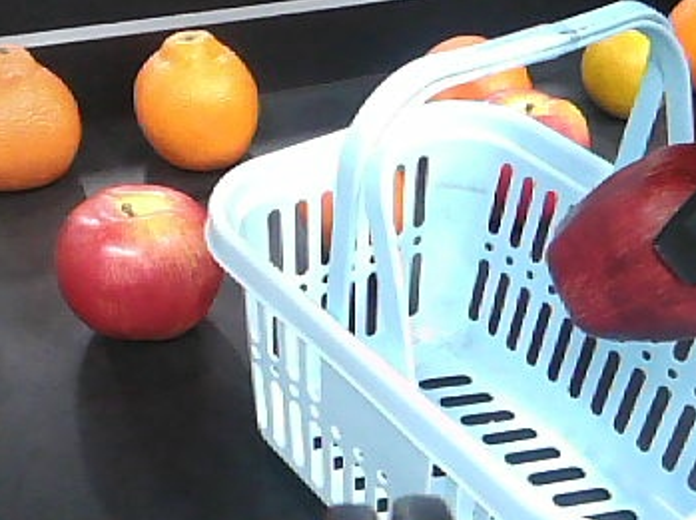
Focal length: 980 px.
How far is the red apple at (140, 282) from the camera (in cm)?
58.2
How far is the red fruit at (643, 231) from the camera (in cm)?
37.7
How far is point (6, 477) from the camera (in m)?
0.505
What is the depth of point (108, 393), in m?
0.557
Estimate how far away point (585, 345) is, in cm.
53.7
